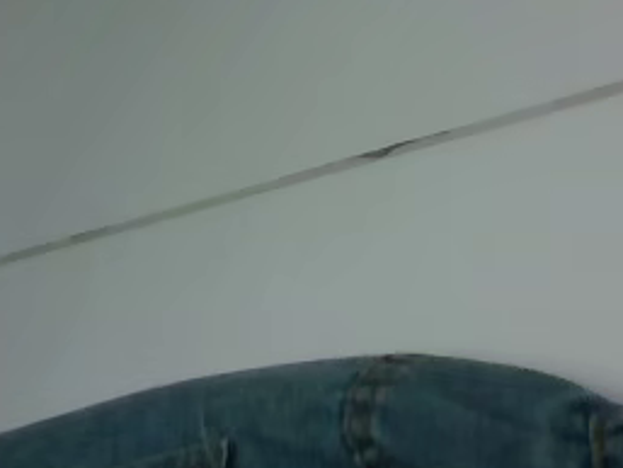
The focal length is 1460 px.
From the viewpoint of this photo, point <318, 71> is 47.1 centimetres away.
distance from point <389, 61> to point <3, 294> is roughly 14.7 centimetres
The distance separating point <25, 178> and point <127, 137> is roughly 4.6 centimetres.
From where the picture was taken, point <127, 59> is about 55.3 centimetres away.
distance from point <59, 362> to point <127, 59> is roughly 16.0 centimetres
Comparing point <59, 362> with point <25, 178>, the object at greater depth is point <25, 178>.
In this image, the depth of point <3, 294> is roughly 47.8 centimetres.
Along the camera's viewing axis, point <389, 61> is 45.3 centimetres out.
